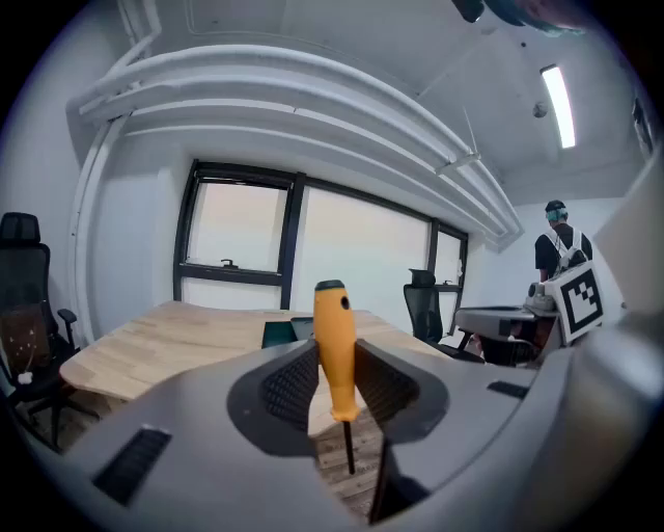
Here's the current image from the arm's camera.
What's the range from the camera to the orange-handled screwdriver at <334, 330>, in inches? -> about 4.1 in
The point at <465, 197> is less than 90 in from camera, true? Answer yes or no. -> yes
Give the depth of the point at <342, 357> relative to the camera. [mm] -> about 102 mm
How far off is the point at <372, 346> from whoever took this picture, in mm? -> about 96 mm
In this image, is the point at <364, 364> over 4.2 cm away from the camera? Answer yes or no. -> yes
